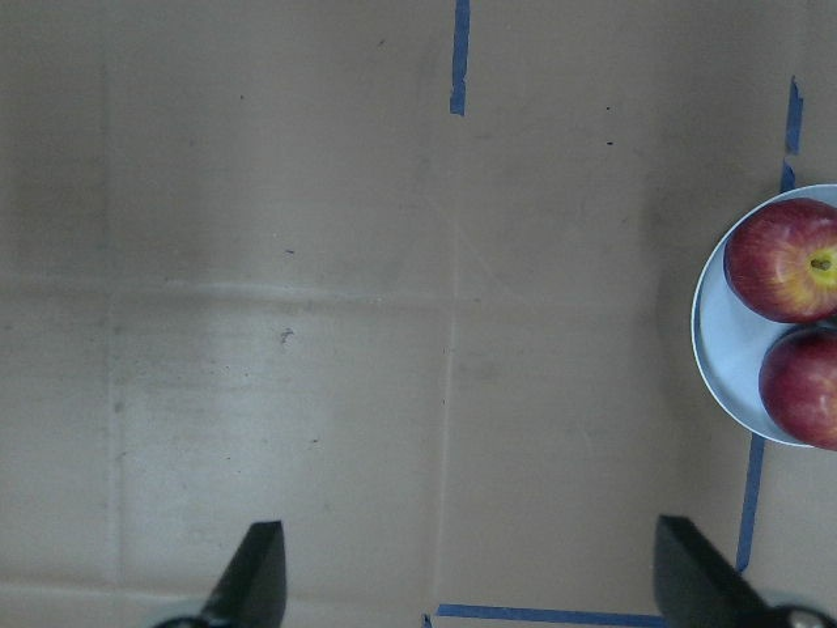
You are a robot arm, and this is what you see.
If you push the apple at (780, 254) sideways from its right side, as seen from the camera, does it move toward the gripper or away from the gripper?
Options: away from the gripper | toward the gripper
toward the gripper

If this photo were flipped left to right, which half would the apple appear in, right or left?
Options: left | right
left

